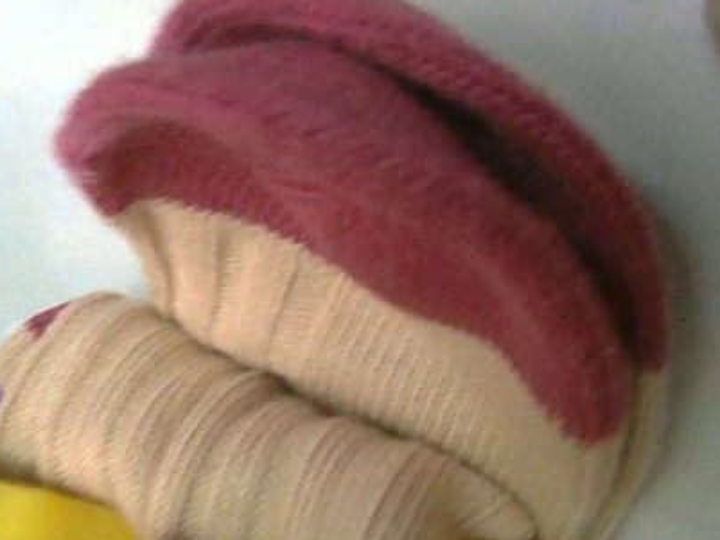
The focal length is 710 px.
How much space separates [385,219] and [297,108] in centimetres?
1.3

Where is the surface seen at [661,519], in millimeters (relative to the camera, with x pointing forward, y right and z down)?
(91, 39, 32)

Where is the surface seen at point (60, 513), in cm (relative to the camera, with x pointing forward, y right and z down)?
(9.6, -4.4, 3.5)

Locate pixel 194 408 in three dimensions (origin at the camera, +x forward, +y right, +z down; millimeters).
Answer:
(95, -23, 19)

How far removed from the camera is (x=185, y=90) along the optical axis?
68 mm

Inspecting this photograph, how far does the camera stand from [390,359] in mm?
89

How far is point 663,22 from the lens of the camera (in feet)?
0.24

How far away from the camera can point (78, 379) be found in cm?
10.2

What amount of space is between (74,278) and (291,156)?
11.0cm

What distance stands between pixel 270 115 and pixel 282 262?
3.0cm

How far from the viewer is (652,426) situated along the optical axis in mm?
80

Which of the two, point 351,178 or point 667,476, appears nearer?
point 351,178

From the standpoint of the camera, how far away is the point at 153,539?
0.299 feet

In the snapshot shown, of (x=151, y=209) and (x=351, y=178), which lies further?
(x=151, y=209)

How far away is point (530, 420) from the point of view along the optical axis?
0.08 metres

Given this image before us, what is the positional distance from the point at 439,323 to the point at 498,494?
2.3 cm

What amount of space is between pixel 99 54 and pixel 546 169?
87mm

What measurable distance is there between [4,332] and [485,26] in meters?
0.17

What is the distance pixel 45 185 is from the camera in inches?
5.91

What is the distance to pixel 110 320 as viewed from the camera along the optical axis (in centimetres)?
10.7
